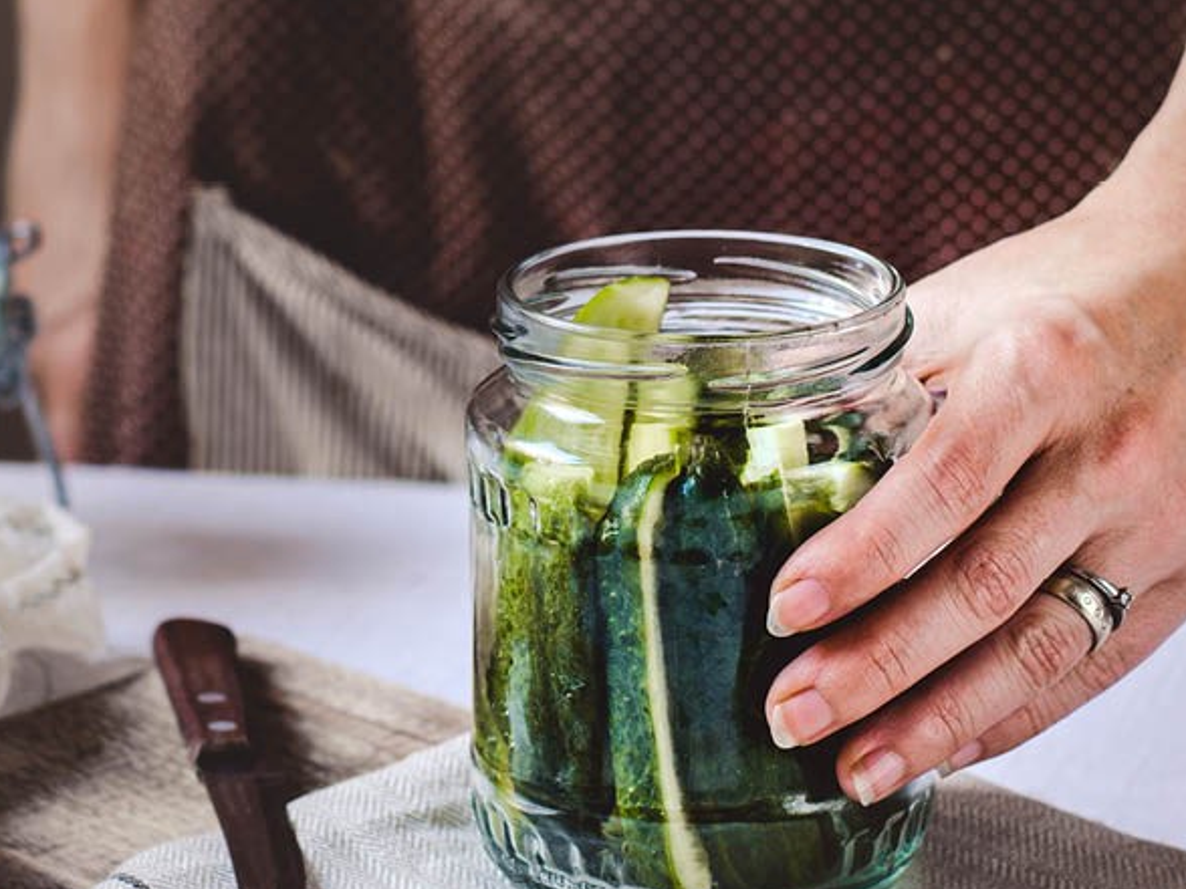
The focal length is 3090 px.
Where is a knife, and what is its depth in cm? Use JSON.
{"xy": [230, 769], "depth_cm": 71.4}
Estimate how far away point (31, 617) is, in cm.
79.3
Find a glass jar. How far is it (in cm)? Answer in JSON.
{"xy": [674, 571], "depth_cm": 59.9}
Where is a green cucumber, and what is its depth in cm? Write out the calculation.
Pixel: (557, 571)
Edge pixels: (529, 793), (602, 289)
Size in the image = sqrt((602 - 529)**2 + (793 - 289)**2) = 509 px
Real size ~ 10.2 cm
Distance = focal length * real size / size in the image = 3090 * 10.2 / 509 = 61.9 cm
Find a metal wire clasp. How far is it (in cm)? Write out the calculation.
Pixel: (17, 353)
Edge pixels: (7, 226), (61, 506)
Size in the image = sqrt((61 - 7)**2 + (506 - 226)**2) = 285 px
Real size ~ 8.8 cm
Distance = focal length * real size / size in the image = 3090 * 8.8 / 285 = 95.4 cm
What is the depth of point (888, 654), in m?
0.61
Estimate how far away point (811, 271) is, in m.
0.66
